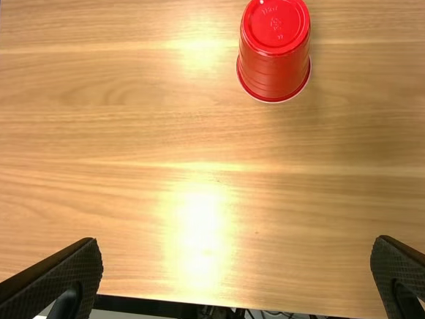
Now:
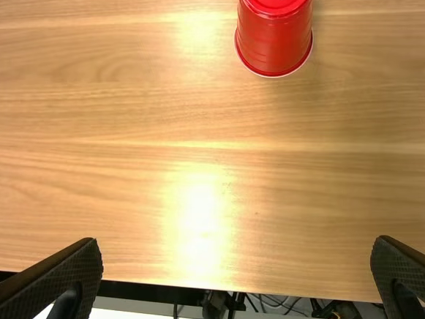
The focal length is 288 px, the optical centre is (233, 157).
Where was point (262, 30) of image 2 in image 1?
[262, 65]
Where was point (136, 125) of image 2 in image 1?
[142, 147]
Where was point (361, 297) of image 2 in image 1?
[358, 314]
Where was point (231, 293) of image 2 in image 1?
[234, 310]
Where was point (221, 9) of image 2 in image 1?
[223, 37]
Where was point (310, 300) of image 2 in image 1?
[309, 316]
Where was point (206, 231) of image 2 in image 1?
[208, 249]
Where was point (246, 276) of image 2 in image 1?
[246, 293]
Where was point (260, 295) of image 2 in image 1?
[261, 312]
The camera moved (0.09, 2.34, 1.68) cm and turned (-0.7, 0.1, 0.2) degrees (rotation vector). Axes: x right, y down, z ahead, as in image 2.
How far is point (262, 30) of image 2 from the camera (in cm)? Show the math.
Match in image 1: (262, 65)
Lens distortion: small
Corrected for the turn = (262, 65) rotated by (0.7, -0.1, -0.2) degrees = (261, 61)
Parallax in y = 61 - 30 = 31 px
Pixels from centre = 61 - 157 = -96 px
Depth = (focal length * move down - pixels from centre * move ahead) / parallax = (288 * 2.34 - (-96) * 1.68) / 31 = (673.92 - (-161.28)) / 31 = 835.2 / 31 = 26.9 cm
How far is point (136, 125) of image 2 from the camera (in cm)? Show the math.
Match in image 1: (142, 147)
Lens distortion: small
Corrected for the turn = (142, 147) rotated by (0.7, -0.1, -0.2) degrees = (141, 144)
Parallax in y = 144 - 125 = 19 px
Pixels from centre = 144 - 157 = -13 px
Depth = (focal length * move down - pixels from centre * move ahead) / parallax = (288 * 2.34 - (-13) * 1.68) / 19 = (673.92 - (-21.84)) / 19 = 695.76 / 19 = 36.6 cm
